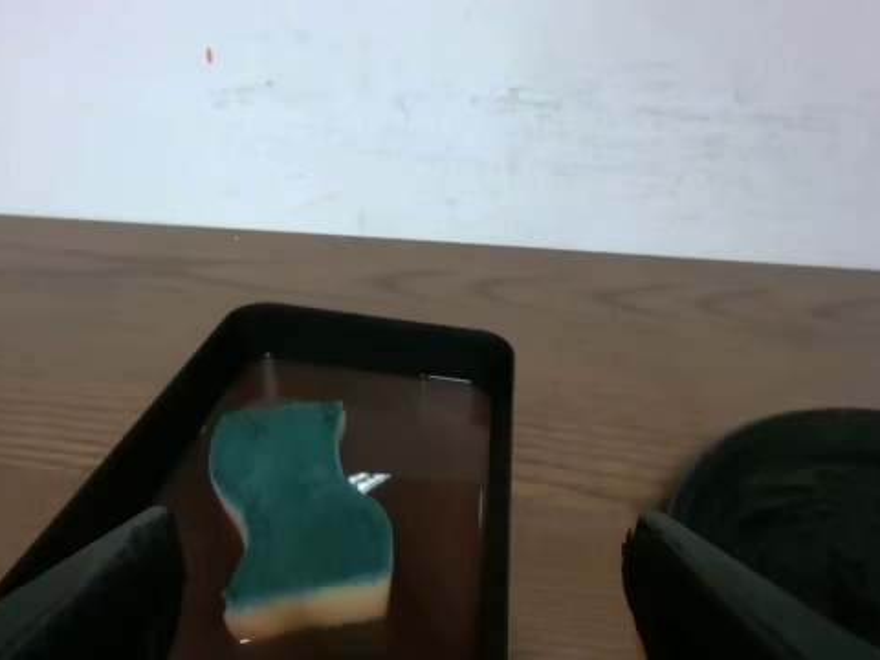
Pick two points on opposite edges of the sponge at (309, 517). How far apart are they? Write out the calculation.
Physical span ≈ 6.5 cm
Endpoints: (237, 525), (383, 510)
Span in pixels = sqrt((383 - 237)^2 + (525 - 510)^2) = 147 px
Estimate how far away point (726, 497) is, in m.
0.316
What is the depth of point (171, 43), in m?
0.526
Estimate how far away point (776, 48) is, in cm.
50.5
